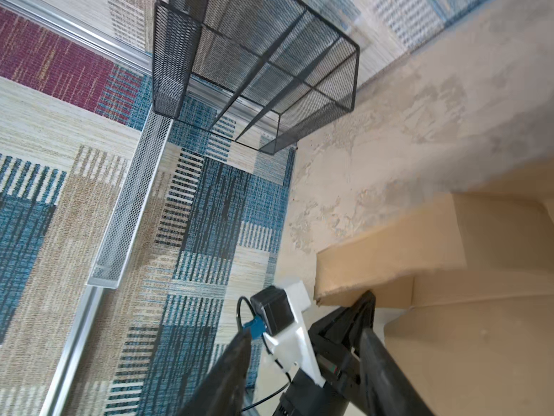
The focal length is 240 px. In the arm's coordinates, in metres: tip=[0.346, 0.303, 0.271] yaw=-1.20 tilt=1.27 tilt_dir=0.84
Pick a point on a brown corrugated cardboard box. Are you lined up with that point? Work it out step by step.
Brown corrugated cardboard box: pixel (506, 352)
Spot straight below the gripper: (531, 355)
Offset right in the picture ≈ -0.019 m
Offset up in the picture ≈ 0.003 m
Picture right, in the arm's axes = (cos(yaw), sin(yaw)) = (cos(-1.20), sin(-1.20)) = (0.362, -0.932)
Picture up, in the arm's axes = (-sin(yaw), cos(yaw)) = (0.932, 0.362)
Move = offset right × picture right + offset up × picture up = -0.019 × (0.362, -0.932) + 0.003 × (0.932, 0.362) = (-0.004, 0.019) m
Target = tip + move = (0.346, 0.303) + (-0.004, 0.019) = (0.342, 0.322) m
Length of the move = √((-0.004)² + 0.019²) = 0.019 m
Lined up (within 0.02 m)? 0.019 < 0.02, so yes
